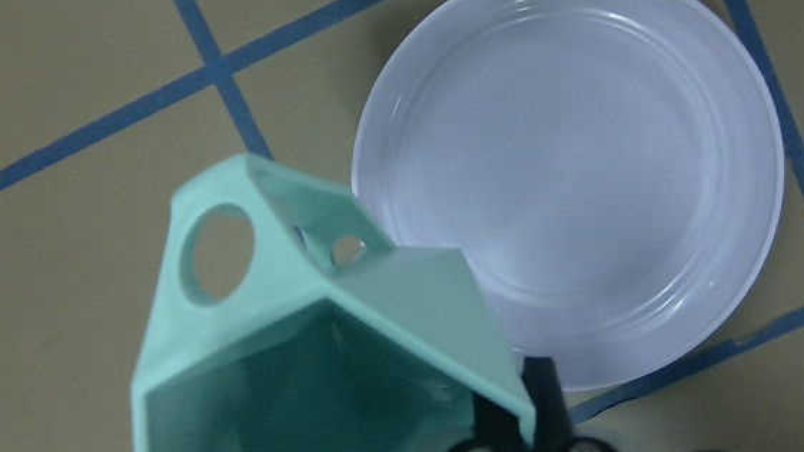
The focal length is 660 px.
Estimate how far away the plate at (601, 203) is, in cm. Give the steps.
Physical size: about 19.7 cm
Edge pixels: (430, 14), (743, 298)
Size in pixels = sqrt((743 - 430)^2 + (298 - 14)^2) = 423 px
Distance from the camera = focal length * physical size / size in pixels = 660 * 19.7 / 423 = 30.7 cm
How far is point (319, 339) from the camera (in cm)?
22.9
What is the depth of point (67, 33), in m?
0.328
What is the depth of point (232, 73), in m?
0.329
